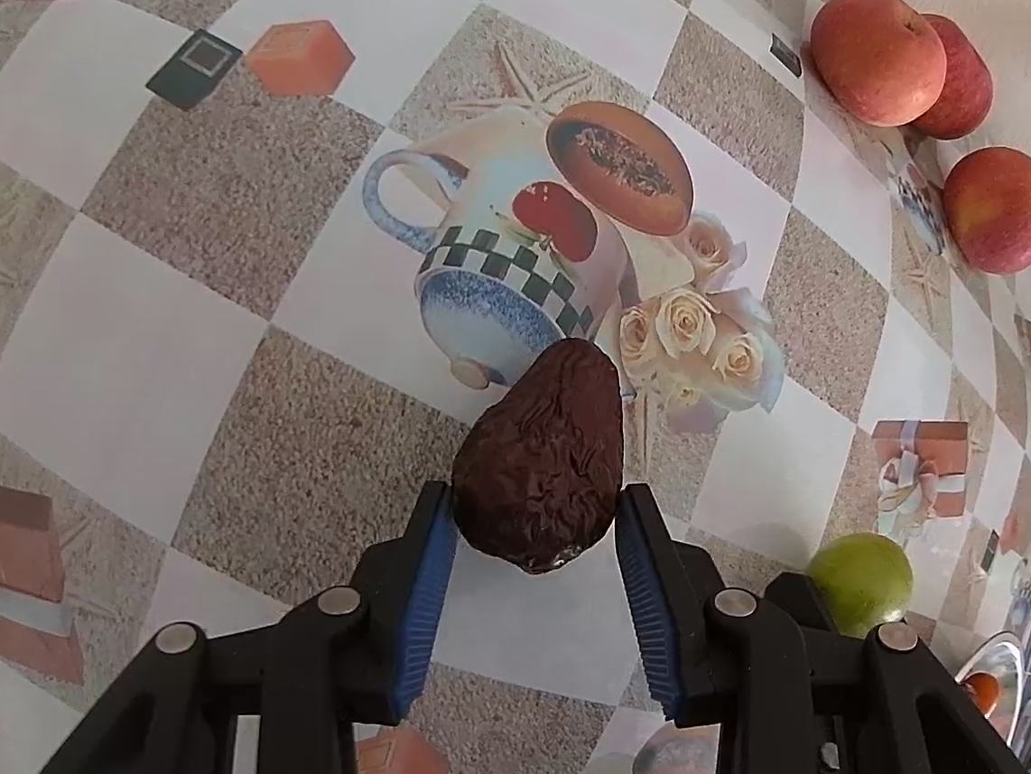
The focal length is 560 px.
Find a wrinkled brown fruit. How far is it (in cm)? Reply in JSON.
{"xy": [537, 466], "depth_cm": 10.9}
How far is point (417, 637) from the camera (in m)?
0.08
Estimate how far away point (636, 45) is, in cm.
17.1
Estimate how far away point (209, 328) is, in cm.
11.6
